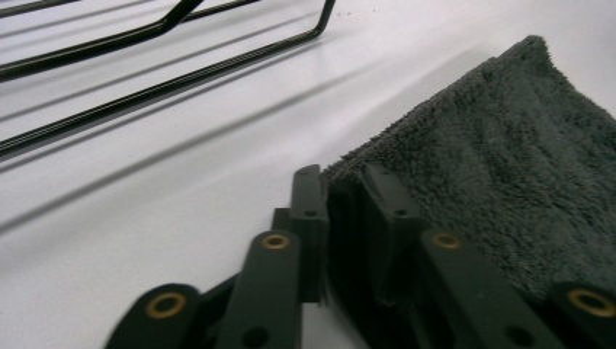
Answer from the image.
Tell me if pixel <305, 317> is beyond 5cm from the camera.

yes

State how much farther from the camera pixel <243, 167> is than pixel <281, 249>.

5.3cm farther.

Find the depth of pixel <414, 176>.

The camera is 9.9cm from pixel <414, 176>.

Which lies at a shorter distance from the camera: pixel <50, 263> or pixel <436, 242>?

Pixel <436, 242> is in front.

